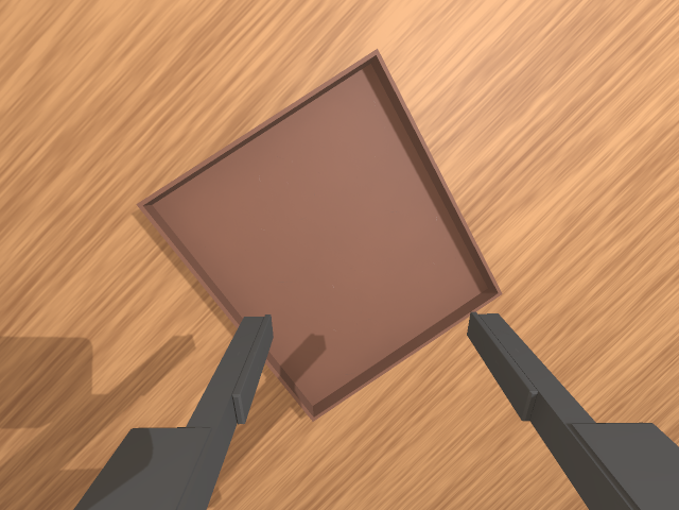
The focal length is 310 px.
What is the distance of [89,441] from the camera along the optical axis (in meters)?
0.195

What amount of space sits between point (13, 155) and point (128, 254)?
7.2 centimetres

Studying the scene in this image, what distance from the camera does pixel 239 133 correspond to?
0.568ft

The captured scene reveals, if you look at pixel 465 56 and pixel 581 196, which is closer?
pixel 465 56

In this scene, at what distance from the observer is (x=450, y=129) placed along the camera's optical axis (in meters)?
0.191

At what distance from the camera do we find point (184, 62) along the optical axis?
0.533ft

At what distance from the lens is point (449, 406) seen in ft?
0.763

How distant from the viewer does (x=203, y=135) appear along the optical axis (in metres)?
0.171

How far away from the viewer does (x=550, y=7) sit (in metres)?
0.186

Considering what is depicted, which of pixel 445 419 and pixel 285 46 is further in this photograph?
pixel 445 419

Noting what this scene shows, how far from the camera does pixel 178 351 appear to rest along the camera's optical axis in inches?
7.57

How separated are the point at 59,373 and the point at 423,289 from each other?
9.11 inches

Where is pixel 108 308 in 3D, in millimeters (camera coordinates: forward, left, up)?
(181, 137, -32)

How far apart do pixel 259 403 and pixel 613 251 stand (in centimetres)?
28.0

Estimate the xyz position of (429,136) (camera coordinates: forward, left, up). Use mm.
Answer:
(190, -56, 74)

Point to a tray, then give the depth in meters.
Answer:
[330, 236], 0.190 meters

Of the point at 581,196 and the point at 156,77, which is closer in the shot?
the point at 156,77

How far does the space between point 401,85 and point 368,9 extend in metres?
0.044
